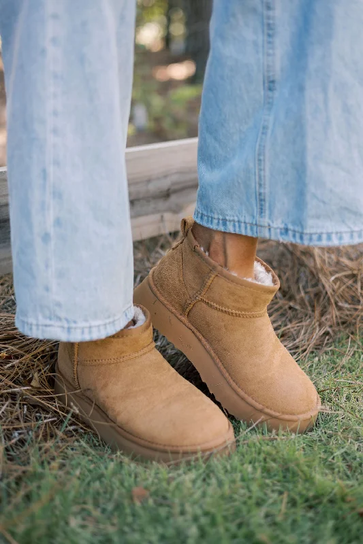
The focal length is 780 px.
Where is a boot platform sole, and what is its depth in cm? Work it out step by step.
Pixel: (125, 436)
Edge pixels: (54, 393), (229, 453)
Size in pixels = √((229 - 54)² + (453 - 393)²) = 185 px
True size ≈ 19.5 cm
Distance = focal length × true size / size in pixels = 780 × 19.5 / 185 = 82.2 cm
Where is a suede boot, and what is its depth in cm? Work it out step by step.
Pixel: (228, 336)
Edge pixels: (165, 256), (304, 430)
Size in pixels = √((304 - 165)² + (430 - 256)²) = 223 px
True size ≈ 25.4 cm
Distance = focal length × true size / size in pixels = 780 × 25.4 / 223 = 88.8 cm
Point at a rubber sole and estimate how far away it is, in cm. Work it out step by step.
Pixel: (214, 366)
Edge pixels: (133, 292), (300, 432)
Size in pixels = √((300 - 133)² + (432 - 292)²) = 218 px
True size ≈ 25.3 cm
Distance = focal length × true size / size in pixels = 780 × 25.3 / 218 = 90.5 cm
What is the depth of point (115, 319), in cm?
80.0
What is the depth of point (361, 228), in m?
0.840
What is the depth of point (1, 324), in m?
0.977
